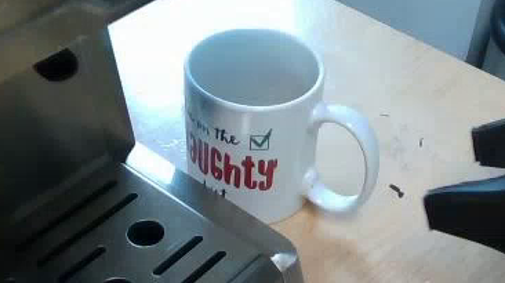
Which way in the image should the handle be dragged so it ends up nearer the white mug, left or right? left
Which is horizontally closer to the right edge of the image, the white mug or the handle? the handle
